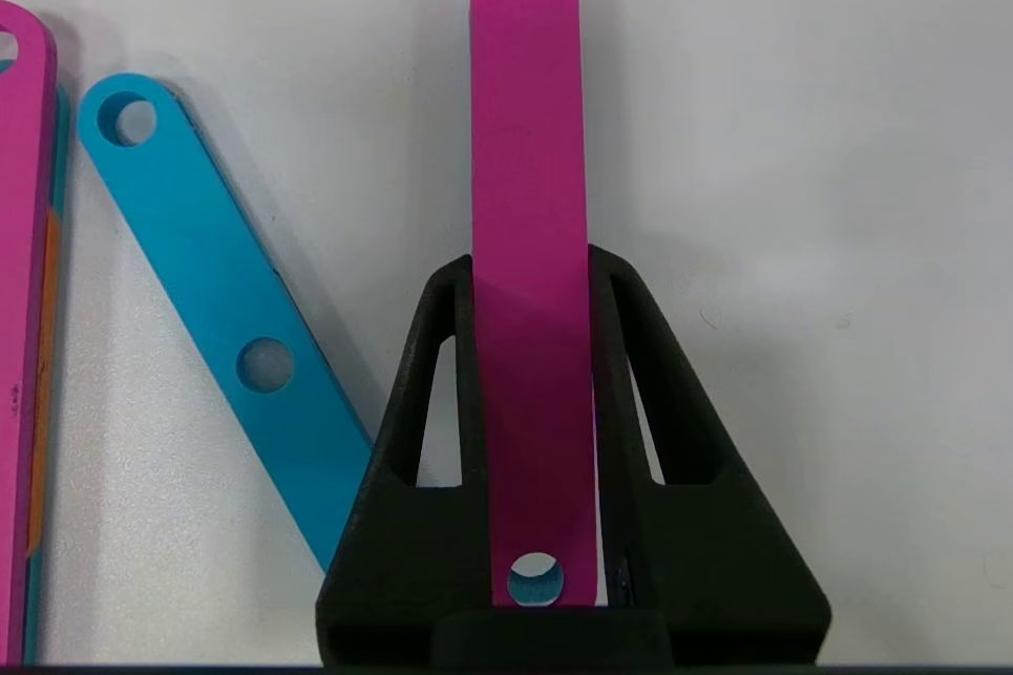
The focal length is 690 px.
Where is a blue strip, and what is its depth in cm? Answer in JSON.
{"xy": [160, 174], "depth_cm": 12.3}
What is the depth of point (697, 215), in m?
0.136
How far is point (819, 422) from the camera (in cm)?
13.6
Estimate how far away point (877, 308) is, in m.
0.138
